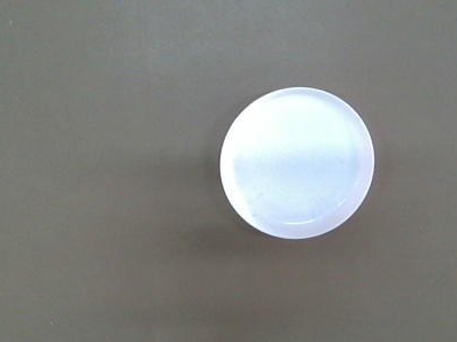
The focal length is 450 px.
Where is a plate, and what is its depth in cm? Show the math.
Location: (296, 165)
Endpoints: (221, 162), (373, 162)
Apparent span = 373 - 221 = 152 px
Real span ≈ 18.4 cm
Distance from the camera = focal length · real span / apparent span = 450 · 18.4 / 152 = 54.5 cm
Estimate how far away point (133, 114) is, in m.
0.538
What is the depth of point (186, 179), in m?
0.557
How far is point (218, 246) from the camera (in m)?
0.578
